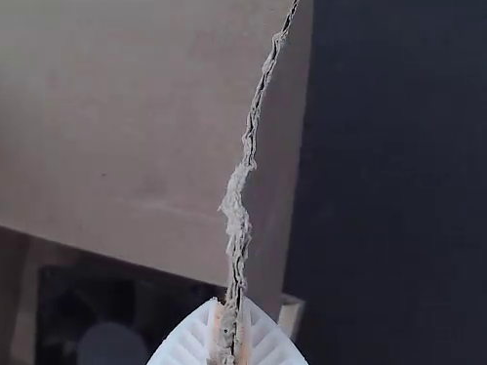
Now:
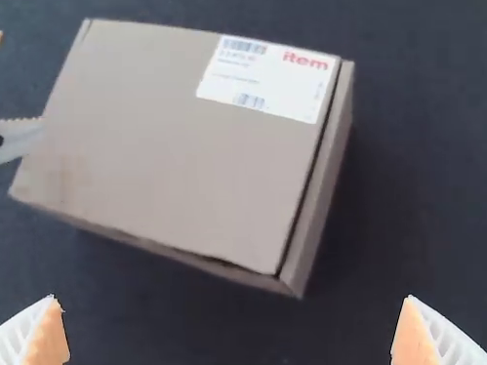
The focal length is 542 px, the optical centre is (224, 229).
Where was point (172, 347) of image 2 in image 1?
out of view
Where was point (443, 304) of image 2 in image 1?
out of view
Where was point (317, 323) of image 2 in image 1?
out of view
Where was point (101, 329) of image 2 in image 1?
out of view
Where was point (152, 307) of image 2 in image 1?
out of view
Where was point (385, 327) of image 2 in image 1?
out of view
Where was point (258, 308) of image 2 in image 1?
out of view
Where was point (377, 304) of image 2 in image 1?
out of view
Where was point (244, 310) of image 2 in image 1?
out of view
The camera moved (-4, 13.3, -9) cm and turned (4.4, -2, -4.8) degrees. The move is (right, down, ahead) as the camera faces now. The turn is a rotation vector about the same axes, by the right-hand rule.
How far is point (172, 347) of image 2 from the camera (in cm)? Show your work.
Match in image 1: out of view, so can't triangulate
Depth by eye ≈ 35.9 cm
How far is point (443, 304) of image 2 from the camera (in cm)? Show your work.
Match in image 1: out of view, so can't triangulate
Depth by eye ≈ 32.6 cm
